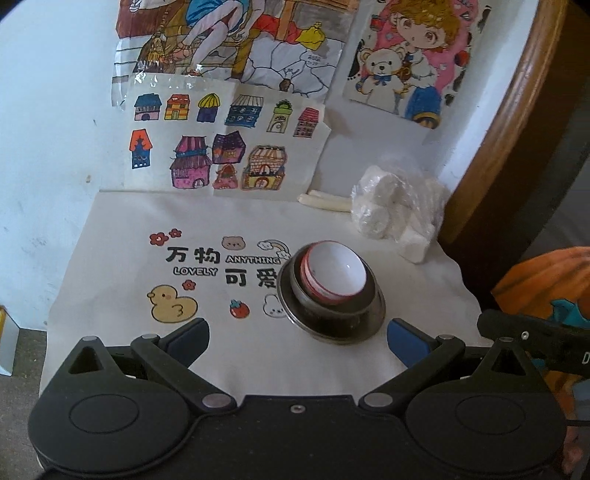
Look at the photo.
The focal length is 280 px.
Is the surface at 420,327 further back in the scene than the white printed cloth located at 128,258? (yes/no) Yes
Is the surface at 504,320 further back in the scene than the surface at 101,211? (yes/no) No
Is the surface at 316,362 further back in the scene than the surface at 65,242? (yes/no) No
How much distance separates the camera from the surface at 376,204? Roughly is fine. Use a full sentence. In this image, the depth of the surface at 376,204 is roughly 53 centimeters.
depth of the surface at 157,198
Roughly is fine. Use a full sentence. Seen from the camera, the surface at 157,198 lies at a depth of 49 centimeters.
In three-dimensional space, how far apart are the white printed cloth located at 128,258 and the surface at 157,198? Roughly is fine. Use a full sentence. The vector from the white printed cloth located at 128,258 to the surface at 157,198 has a length of 16 centimeters.
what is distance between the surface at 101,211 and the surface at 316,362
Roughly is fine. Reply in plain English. Straight-line distance, the surface at 101,211 to the surface at 316,362: 46 centimeters.
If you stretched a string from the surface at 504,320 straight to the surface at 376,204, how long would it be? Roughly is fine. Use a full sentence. The straight-line distance between the surface at 504,320 and the surface at 376,204 is 42 centimeters.
